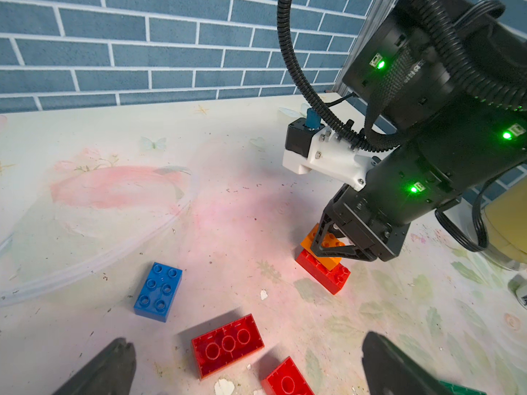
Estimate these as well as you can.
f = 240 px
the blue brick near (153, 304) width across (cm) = 3.3
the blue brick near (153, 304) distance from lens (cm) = 23.8
